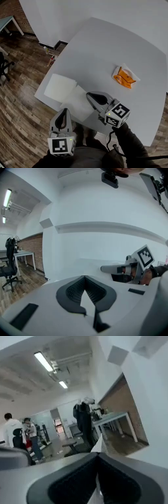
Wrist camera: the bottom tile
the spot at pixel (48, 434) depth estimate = 5376 mm
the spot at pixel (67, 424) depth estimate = 5372 mm
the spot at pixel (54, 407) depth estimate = 5349 mm
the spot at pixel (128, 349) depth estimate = 1028 mm
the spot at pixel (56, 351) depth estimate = 3073 mm
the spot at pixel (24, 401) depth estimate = 5416 mm
